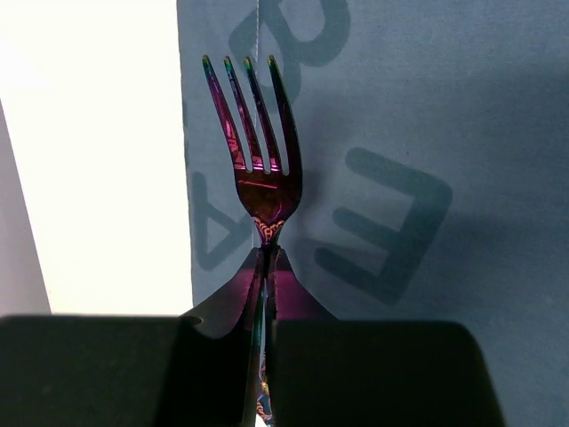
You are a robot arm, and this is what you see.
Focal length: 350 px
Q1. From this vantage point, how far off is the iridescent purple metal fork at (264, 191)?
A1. Around 13.3 centimeters.

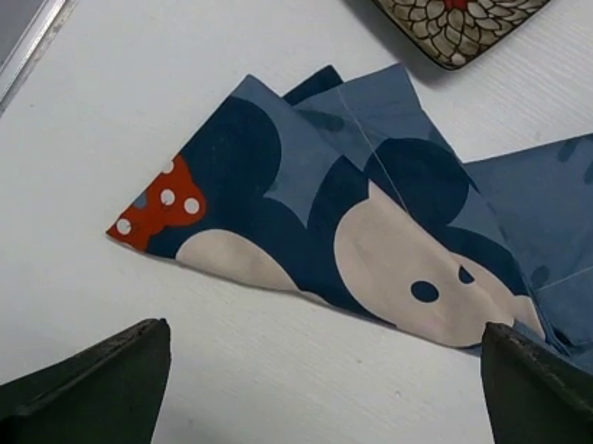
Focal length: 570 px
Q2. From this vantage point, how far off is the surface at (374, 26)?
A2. Around 41.1 centimeters.

